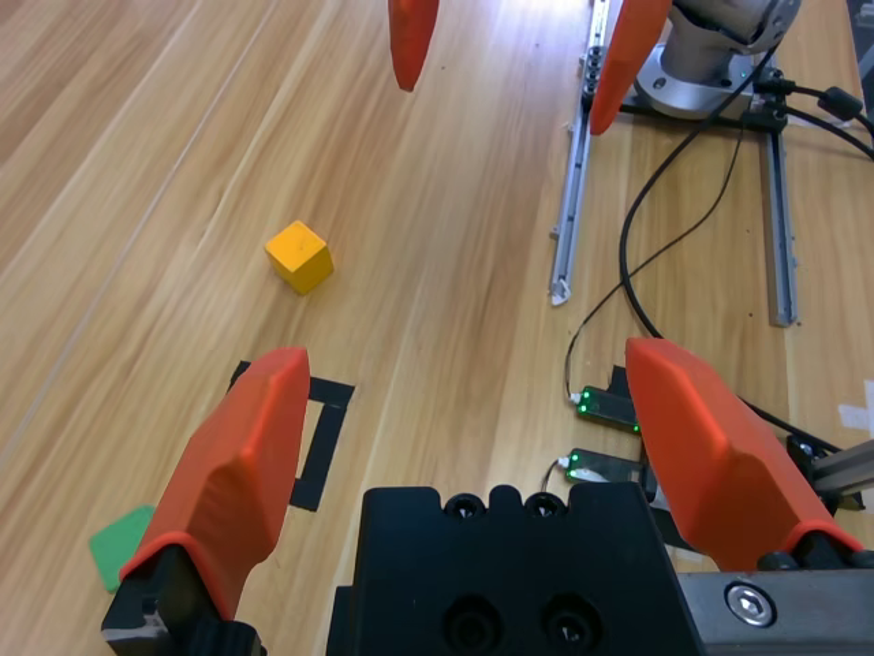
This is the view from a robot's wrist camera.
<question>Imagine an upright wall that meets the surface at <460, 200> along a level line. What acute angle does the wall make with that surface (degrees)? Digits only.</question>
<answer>90</answer>
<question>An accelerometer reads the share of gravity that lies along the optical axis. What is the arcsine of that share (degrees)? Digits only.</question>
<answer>63</answer>
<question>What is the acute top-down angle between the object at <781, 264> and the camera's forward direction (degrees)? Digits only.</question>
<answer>16</answer>
